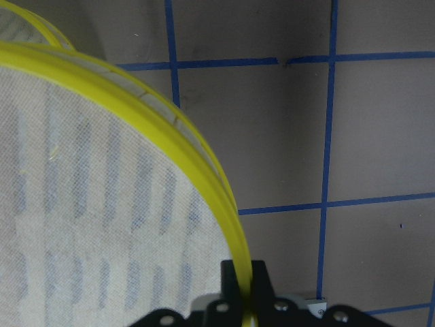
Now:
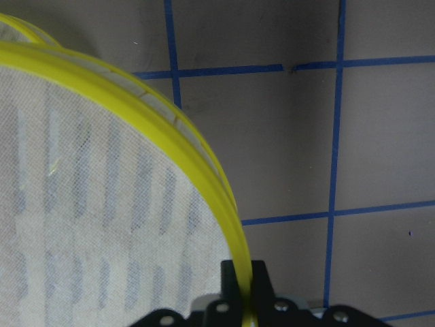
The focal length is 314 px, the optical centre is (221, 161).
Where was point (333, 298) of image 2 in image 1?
[326, 291]
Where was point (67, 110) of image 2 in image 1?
moved
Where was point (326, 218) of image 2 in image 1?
[319, 209]
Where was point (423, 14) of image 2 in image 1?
[411, 12]
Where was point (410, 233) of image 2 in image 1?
[401, 225]
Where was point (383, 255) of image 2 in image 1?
[374, 248]
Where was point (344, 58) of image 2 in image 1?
[337, 53]
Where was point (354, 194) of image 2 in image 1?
[346, 186]
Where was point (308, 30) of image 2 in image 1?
[301, 25]
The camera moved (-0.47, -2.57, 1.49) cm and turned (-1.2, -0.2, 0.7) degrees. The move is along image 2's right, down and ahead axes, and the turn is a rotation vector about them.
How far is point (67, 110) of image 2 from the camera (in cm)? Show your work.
Same point in image 1: it moved, so can't triangulate
Estimated depth ≈ 13.8 cm
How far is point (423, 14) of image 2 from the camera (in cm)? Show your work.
Same point in image 1: (411, 12)
Lens distortion: small
Corrected for the turn = (411, 12) rotated by (1.2, 0.2, -0.7) degrees = (413, 1)
Shift in y = 1 − 14 = -13 px
Pixels from centre = 1 − 161 = -160 px
Depth = (focal length × move down − pixels from centre × move ahead) ÷ shift = (314 × (-2.57) − (-160) × 1.49) ÷ (-13) = (-806.98 − (-238.4)) ÷ (-13) = -568.58 ÷ (-13) = 43.7 cm
